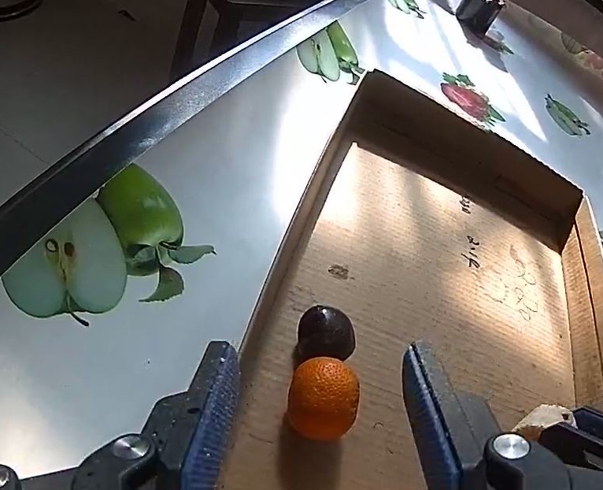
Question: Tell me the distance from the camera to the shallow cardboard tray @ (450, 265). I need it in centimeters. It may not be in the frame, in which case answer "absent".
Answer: 28.4 centimetres

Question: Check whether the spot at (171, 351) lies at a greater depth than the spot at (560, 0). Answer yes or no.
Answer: no

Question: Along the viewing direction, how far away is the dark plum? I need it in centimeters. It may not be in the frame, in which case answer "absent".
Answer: 20.3 centimetres

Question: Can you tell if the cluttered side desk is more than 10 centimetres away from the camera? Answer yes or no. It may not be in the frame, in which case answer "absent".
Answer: absent

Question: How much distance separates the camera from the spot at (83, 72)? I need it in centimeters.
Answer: 140.7 centimetres

